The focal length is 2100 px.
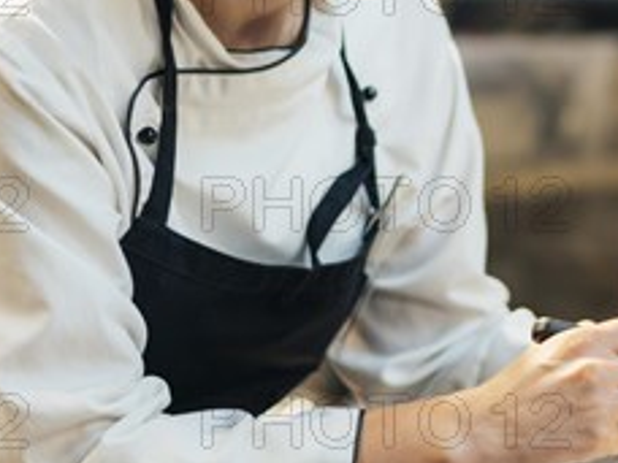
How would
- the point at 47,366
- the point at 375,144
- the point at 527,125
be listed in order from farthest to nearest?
the point at 527,125
the point at 375,144
the point at 47,366

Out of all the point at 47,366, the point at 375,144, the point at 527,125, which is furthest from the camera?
the point at 527,125

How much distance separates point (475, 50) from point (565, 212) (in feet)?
1.06

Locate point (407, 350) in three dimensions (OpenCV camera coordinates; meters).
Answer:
(0.08, 0.10, 1.75)

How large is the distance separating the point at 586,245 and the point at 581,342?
7.21 feet

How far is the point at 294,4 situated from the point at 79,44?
20 cm

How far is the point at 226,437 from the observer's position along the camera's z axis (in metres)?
1.41

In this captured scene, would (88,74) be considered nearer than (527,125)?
Yes

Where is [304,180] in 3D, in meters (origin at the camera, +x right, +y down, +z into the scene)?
(0.00, -0.04, 1.61)

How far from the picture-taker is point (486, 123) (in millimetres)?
3474

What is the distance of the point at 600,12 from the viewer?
3.79 metres

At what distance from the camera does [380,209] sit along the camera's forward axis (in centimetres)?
168

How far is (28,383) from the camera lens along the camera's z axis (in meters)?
1.39

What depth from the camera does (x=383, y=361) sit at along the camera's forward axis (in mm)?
1752

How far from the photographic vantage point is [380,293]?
5.72ft

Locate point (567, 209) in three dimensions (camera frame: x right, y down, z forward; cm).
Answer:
(44, -4, 357)

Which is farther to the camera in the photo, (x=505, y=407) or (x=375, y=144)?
(x=375, y=144)

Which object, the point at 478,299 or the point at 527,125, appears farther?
the point at 527,125

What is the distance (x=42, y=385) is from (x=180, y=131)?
24 centimetres

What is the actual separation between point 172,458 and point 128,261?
0.18 metres

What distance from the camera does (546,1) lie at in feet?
12.4

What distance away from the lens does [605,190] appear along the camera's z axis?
3598mm

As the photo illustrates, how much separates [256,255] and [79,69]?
22 centimetres
